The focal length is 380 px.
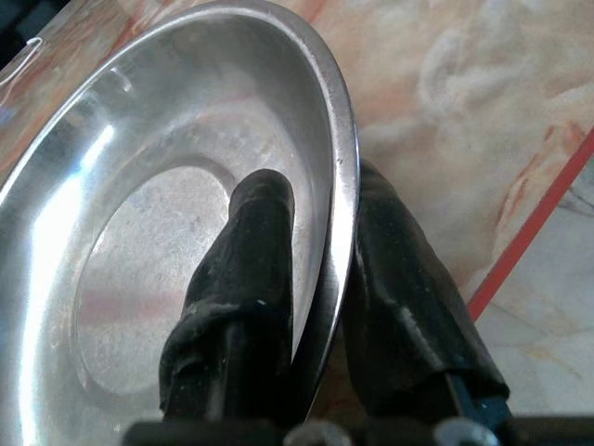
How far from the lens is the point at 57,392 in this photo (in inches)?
5.64

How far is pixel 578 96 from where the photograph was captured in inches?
4.59

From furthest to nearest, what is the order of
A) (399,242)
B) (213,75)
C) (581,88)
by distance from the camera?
1. (213,75)
2. (581,88)
3. (399,242)

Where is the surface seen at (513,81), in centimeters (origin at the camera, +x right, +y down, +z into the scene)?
(7.7, -4.8, 13.0)

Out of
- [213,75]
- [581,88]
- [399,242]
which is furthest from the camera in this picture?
[213,75]

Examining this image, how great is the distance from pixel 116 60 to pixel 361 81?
0.114m

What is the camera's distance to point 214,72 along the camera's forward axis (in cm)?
15.4

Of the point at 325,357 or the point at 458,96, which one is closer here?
the point at 325,357

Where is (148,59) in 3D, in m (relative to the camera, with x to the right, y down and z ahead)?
(-0.067, -0.071, 0.167)

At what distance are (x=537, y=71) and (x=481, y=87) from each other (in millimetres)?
18

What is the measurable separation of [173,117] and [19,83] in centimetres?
49.3

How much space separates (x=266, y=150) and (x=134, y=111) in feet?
0.268

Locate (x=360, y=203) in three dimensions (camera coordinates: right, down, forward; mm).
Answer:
(12, -3, 70)

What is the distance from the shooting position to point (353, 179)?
72mm

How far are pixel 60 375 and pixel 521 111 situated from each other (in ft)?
0.648

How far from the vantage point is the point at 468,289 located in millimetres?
102

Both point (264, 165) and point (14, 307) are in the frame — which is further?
point (14, 307)

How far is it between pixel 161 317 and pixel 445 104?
0.132m

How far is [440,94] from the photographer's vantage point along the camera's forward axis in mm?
143

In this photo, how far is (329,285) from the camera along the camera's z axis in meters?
0.065

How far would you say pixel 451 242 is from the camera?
111mm

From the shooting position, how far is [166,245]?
0.147 m

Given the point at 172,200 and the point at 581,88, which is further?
the point at 172,200
